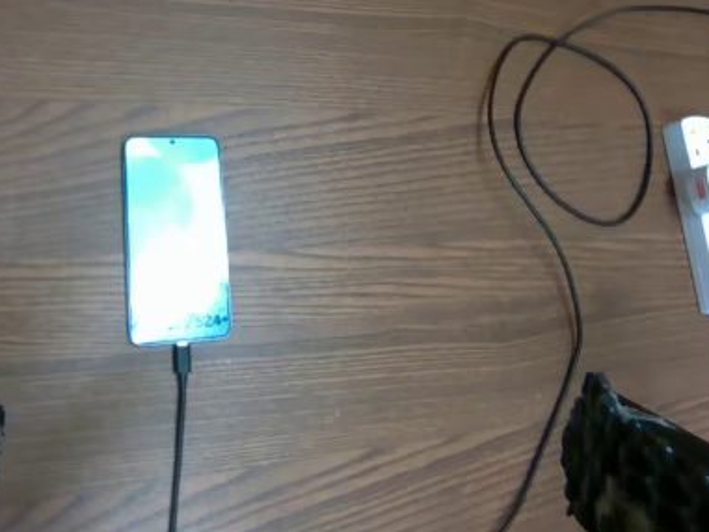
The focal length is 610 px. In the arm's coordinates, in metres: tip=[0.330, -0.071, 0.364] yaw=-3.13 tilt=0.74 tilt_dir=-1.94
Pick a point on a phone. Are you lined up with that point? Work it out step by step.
Phone: pixel (173, 209)
Spot straight below the gripper: (118, 352)
Gap right in the image: about 0.033 m
Gap up in the image: about 0.108 m
Image right, in the arm's axes = (cos(yaw), sin(yaw)) = (cos(-3.13), sin(-3.13)) = (-1.000, -0.012)
Image up, in the arm's axes = (-sin(yaw), cos(yaw)) = (0.012, -1.000)
Move = gap right * image right + gap up * image up = 0.033 * (-1.000, -0.012) + 0.108 * (0.012, -1.000) = (-0.032, -0.108) m
Target = tip + move = (0.330, -0.071) + (-0.032, -0.108) = (0.298, -0.179) m
Distance to move = sqrt((-0.032)^2 + (-0.108)^2) = 0.113 m
Lined up (within 0.02 m)? 0.113 >= 0.02, so no
